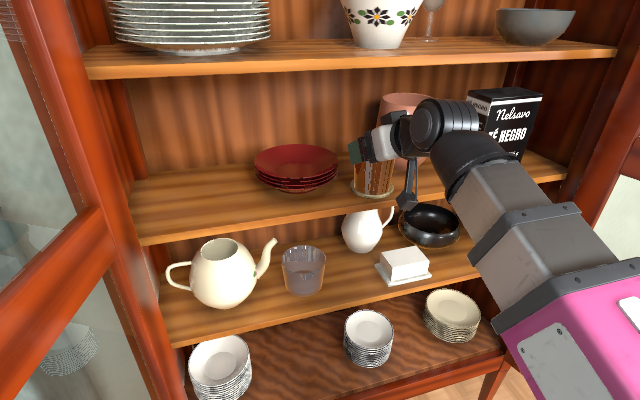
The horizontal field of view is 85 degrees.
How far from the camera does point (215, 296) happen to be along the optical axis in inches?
27.80

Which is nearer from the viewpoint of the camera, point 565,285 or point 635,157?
point 565,285

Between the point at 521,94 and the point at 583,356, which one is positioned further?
the point at 521,94

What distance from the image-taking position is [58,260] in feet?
1.130

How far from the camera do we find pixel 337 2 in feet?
2.343

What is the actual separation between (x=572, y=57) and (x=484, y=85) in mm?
281

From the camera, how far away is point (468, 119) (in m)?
0.451

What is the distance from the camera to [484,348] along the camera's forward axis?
1.065 meters

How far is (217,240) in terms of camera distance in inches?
30.34

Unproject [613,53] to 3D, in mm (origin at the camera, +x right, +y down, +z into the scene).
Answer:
(557, -278, 664)

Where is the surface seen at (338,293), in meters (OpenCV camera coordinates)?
(0.043, 0.218, 0.814)

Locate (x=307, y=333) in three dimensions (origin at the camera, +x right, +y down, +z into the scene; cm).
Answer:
(-3.9, 42.1, 110.4)

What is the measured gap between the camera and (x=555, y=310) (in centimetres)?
28.7

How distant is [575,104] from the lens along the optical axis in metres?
0.780

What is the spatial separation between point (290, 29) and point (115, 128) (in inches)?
15.35

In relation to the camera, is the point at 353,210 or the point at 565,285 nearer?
the point at 565,285

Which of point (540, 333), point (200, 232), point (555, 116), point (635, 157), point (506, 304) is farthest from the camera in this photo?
point (555, 116)

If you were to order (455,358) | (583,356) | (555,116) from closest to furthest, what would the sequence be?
(583,356)
(555,116)
(455,358)

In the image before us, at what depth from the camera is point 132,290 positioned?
48.9 cm

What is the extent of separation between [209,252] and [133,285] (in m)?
0.309

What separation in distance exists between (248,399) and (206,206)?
582 mm

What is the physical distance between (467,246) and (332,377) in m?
0.525

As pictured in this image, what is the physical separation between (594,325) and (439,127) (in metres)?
0.263
